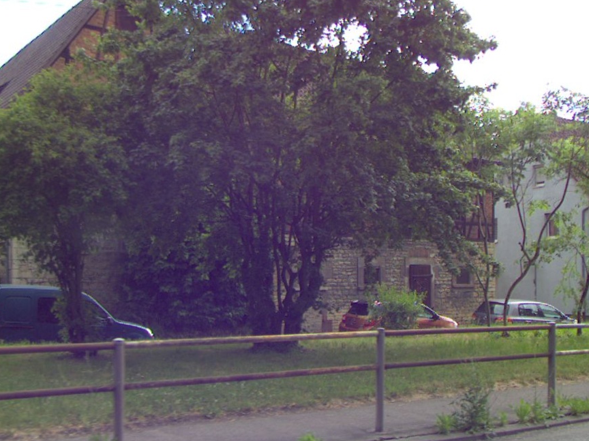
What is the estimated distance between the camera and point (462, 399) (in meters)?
6.78

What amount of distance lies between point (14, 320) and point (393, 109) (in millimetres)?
9330

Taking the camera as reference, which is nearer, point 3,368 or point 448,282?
point 3,368

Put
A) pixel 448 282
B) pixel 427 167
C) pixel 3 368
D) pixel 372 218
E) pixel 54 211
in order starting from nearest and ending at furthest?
pixel 3 368 < pixel 54 211 < pixel 427 167 < pixel 372 218 < pixel 448 282

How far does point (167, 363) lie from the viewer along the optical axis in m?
8.91

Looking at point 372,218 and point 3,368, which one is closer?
point 3,368

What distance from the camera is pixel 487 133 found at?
1395cm

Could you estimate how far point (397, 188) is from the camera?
10.3m

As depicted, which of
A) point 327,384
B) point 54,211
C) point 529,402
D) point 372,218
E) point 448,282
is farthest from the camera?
point 448,282

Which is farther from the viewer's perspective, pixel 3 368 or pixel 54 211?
pixel 54 211

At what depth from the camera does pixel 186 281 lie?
68.0 ft

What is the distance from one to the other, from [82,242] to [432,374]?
5.57 meters

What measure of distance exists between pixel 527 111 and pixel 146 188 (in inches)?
283

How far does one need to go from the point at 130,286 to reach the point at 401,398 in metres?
14.8

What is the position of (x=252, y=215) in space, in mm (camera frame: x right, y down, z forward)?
(-773, -86, 12184)

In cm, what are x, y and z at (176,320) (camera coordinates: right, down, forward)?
(-389, 316, 2162)

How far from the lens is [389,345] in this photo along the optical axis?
38.2 ft

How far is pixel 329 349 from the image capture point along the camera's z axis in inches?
419

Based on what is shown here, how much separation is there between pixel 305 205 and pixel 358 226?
166 cm

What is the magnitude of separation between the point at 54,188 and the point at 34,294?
549 centimetres

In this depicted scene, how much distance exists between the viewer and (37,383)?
273 inches

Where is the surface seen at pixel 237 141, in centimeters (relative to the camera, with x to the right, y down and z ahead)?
(-82, -106, 948)

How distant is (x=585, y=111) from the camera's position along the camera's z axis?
1352 cm
